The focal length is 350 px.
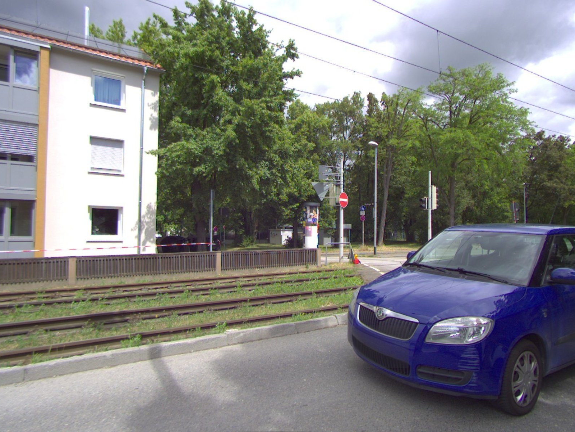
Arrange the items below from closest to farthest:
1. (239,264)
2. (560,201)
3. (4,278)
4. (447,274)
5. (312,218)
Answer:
(447,274) < (4,278) < (239,264) < (312,218) < (560,201)

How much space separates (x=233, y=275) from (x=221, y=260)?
944 mm

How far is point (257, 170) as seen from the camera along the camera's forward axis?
589 inches

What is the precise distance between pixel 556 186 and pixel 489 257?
137 feet

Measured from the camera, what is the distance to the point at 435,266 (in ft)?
12.7

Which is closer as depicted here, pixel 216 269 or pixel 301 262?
pixel 216 269

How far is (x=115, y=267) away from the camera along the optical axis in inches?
376

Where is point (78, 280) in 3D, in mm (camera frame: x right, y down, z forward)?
(-5461, 1627, 9085)

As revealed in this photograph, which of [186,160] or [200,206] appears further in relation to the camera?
[200,206]

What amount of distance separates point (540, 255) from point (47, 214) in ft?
49.4

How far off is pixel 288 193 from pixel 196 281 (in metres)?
21.7

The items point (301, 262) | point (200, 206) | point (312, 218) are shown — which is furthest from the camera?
point (312, 218)

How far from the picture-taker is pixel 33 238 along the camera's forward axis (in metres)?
12.6

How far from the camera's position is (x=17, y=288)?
8224 millimetres

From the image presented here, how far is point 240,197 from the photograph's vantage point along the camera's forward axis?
58.0ft

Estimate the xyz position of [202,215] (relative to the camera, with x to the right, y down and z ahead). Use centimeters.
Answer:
(-417, -1, 1715)

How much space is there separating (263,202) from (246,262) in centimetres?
2145

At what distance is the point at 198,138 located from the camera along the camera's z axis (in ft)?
46.2

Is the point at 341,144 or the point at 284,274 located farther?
the point at 341,144

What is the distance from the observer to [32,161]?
498 inches

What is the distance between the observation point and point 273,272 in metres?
11.2

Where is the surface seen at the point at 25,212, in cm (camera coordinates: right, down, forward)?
(-1037, -14, 1375)

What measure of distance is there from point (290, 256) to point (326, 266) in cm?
133
